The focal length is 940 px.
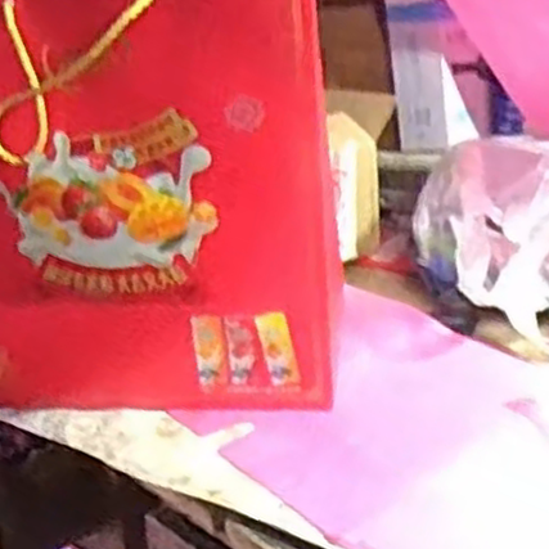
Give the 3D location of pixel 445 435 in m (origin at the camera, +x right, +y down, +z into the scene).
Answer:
(0.115, 0.108, 0.646)

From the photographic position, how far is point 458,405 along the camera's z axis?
0.67 metres

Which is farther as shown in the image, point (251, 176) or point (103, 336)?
point (103, 336)

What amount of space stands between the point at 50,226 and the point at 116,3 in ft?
0.56

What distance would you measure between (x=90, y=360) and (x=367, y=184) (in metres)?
0.33

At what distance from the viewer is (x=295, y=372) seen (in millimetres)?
684

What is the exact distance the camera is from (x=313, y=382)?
2.250 ft

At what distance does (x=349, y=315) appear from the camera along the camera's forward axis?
825mm

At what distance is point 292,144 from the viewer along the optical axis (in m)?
0.62

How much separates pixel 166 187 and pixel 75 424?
0.637 feet

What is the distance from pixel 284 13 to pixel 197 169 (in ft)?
0.39

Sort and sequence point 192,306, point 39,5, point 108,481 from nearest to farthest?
1. point 39,5
2. point 192,306
3. point 108,481

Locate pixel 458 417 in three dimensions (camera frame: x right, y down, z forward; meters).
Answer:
(0.126, 0.098, 0.660)

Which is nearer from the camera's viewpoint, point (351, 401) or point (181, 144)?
point (181, 144)

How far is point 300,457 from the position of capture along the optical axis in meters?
0.64

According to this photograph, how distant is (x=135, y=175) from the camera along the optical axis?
0.64m

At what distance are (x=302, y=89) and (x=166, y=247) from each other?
144 mm

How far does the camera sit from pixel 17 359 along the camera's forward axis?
0.73 meters

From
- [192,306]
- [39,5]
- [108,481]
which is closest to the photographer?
[39,5]

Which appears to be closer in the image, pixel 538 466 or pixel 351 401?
pixel 538 466

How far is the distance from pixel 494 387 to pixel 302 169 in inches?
8.29

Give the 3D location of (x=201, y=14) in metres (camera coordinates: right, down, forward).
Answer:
(-0.046, -0.164, 0.589)

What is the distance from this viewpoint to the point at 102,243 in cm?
65.9
